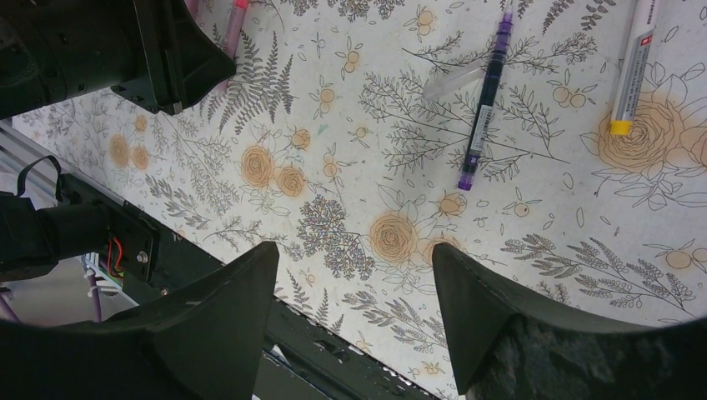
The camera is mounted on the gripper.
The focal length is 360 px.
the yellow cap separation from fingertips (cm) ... 17.4
